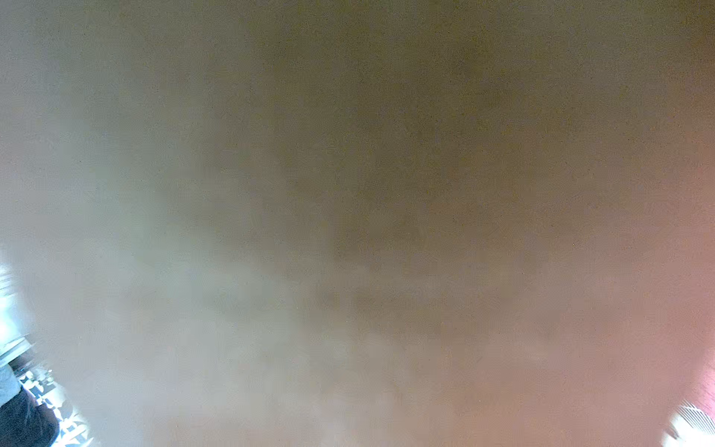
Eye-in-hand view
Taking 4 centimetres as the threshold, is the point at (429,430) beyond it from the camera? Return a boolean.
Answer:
true
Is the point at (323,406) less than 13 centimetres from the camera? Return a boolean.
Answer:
true
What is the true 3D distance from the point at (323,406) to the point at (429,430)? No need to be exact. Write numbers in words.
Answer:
three centimetres
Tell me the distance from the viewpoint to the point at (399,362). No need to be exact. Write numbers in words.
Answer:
six centimetres
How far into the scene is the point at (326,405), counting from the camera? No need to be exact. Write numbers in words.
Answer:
six centimetres
